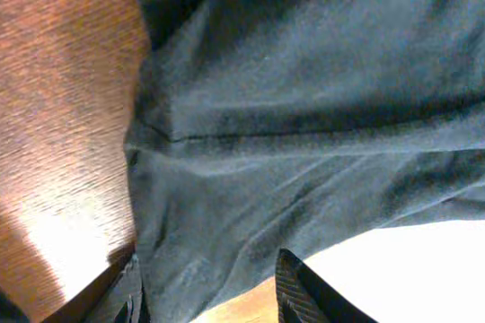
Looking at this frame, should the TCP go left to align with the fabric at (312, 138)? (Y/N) N
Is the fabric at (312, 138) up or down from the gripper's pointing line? up
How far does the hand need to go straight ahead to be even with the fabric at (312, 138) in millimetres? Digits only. 55
